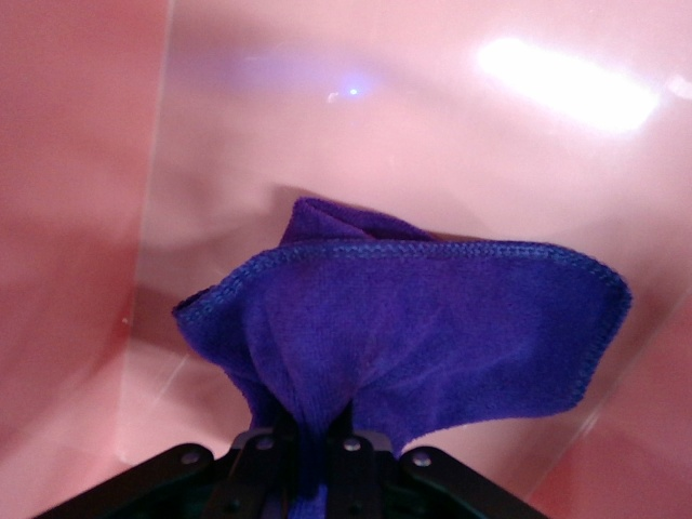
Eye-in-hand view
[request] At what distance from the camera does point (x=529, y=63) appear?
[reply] Around 13.6 cm.
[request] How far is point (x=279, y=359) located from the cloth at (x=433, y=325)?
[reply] Around 5.9 cm.
